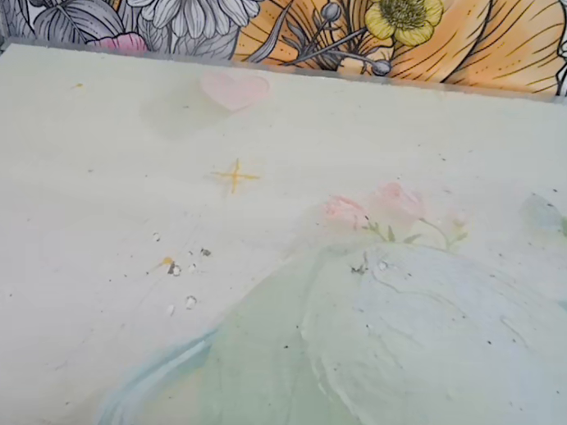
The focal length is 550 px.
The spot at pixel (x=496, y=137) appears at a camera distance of 0.39 m.
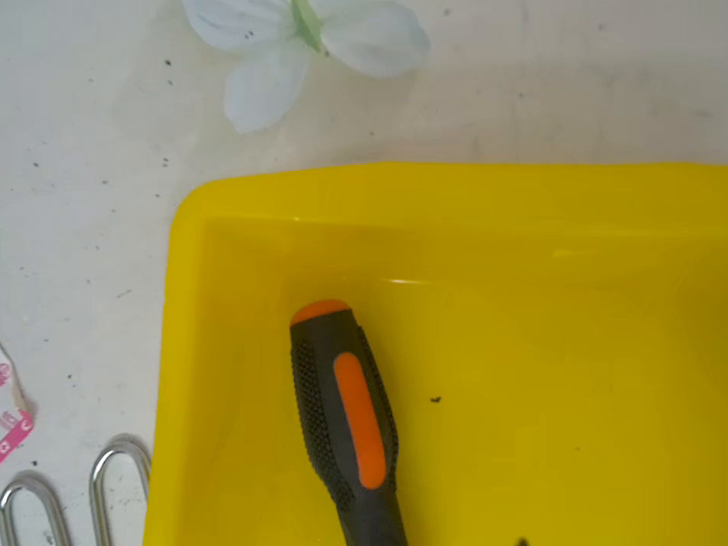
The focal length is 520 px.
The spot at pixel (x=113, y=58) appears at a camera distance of 0.24 m.
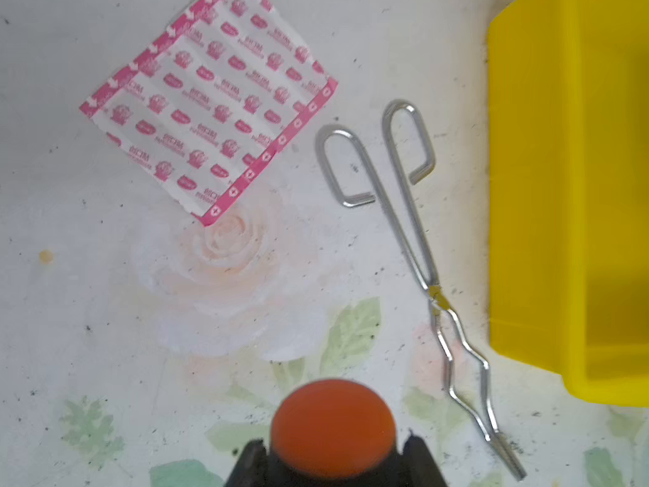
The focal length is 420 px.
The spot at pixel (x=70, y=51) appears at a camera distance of 0.22 m.
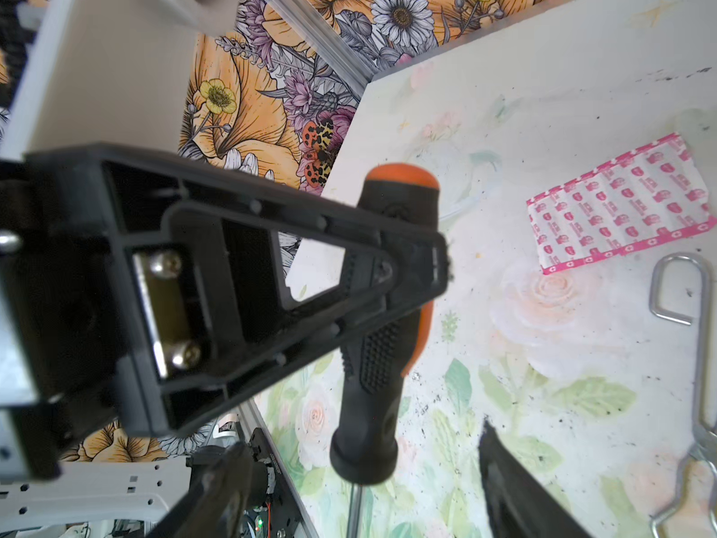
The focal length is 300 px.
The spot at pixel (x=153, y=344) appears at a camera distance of 0.07 m.
